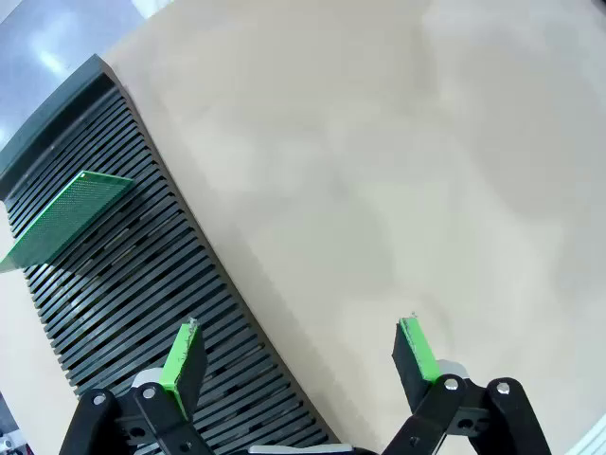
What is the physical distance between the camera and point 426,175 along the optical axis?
24.8 centimetres

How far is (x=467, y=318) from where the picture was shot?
0.759 ft

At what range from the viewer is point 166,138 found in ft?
0.889

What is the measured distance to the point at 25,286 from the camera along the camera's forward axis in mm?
252

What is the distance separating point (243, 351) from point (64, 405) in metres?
0.196

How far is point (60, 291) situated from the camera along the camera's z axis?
0.792ft

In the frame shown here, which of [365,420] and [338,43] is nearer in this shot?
[365,420]

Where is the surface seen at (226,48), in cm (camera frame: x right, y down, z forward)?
(-6.9, -16.8, 27.9)

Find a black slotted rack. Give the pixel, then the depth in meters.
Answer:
(143, 285), 0.233 meters

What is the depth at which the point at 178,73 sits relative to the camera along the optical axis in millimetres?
280

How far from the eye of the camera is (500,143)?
24.5 centimetres

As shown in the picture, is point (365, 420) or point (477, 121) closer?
point (365, 420)

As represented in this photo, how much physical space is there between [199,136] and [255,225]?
90 mm

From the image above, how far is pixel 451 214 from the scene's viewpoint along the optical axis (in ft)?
0.796

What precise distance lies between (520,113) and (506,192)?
7.9 centimetres

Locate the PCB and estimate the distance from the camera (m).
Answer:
(66, 216), 0.205 m

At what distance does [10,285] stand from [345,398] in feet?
1.108

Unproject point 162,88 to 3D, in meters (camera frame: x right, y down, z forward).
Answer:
(-0.129, -0.132, 0.279)
